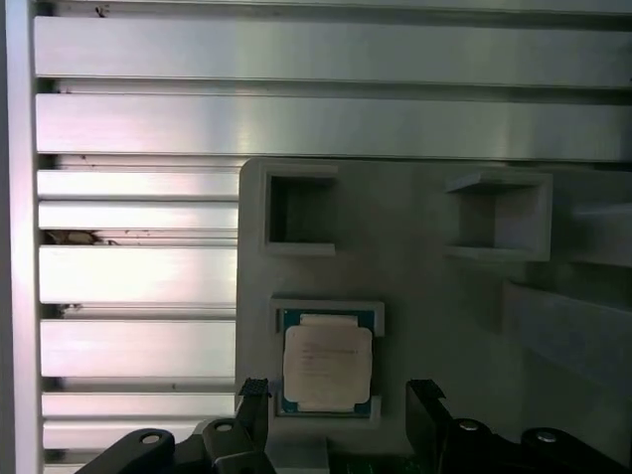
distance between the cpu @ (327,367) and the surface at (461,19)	196 millimetres
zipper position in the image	not in view
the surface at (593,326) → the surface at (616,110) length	137 millimetres
